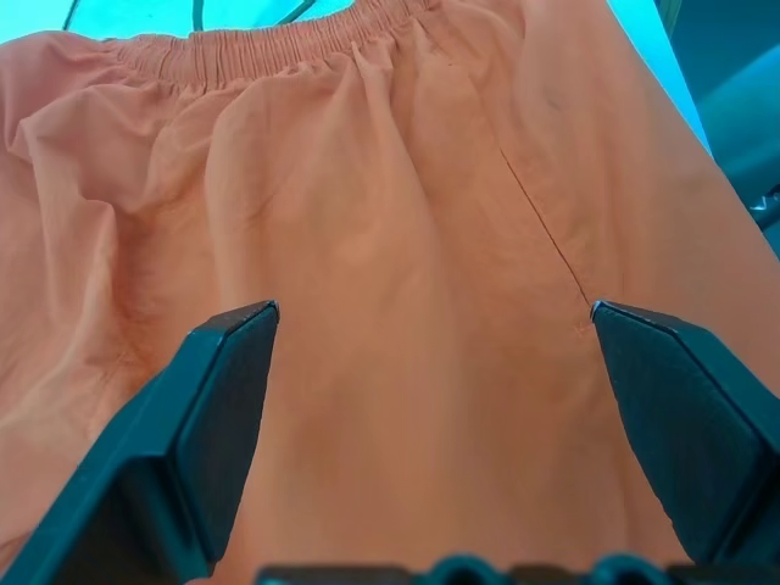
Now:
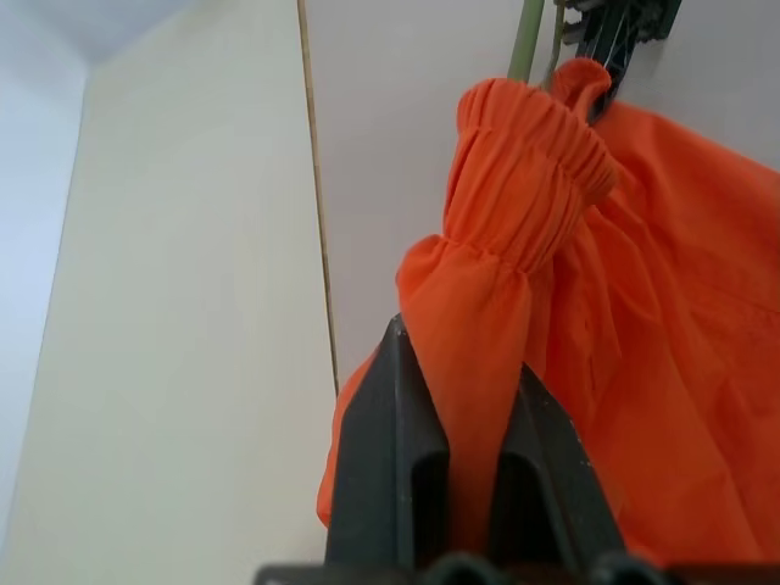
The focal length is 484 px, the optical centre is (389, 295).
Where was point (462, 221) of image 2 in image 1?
moved
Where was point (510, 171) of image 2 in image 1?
moved
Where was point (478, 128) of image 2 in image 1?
moved
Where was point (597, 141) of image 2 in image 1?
moved
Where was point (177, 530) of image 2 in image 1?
out of view
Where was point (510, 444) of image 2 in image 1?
on the gripper
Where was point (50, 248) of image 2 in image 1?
out of view
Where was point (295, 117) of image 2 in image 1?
out of view
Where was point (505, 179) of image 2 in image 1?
moved
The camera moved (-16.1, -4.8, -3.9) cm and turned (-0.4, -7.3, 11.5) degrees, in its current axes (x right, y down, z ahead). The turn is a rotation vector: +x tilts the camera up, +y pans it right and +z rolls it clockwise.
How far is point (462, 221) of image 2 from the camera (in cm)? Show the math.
Same point in image 1: it moved, so can't triangulate
Estimated depth ~ 8.0 cm
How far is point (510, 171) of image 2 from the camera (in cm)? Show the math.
Same point in image 1: it moved, so can't triangulate
Estimated depth ~ 7.8 cm
